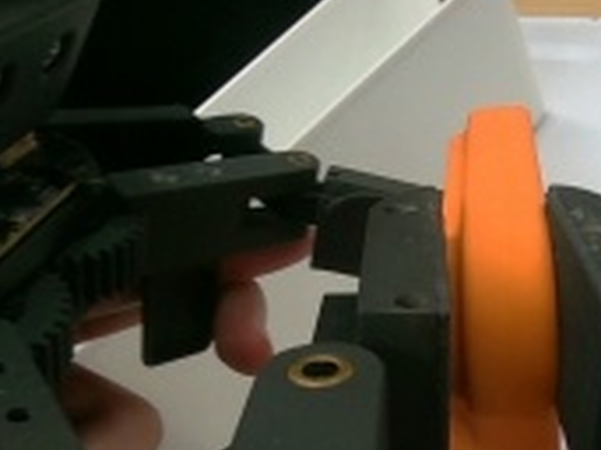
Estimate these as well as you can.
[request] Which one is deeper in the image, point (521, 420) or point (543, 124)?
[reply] point (543, 124)
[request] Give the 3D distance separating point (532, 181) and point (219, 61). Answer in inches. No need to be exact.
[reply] 45
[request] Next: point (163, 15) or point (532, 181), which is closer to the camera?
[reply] point (532, 181)
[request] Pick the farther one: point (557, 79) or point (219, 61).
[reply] point (219, 61)
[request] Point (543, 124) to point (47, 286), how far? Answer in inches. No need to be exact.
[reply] 13
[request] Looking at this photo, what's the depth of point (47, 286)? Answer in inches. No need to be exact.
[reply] 6
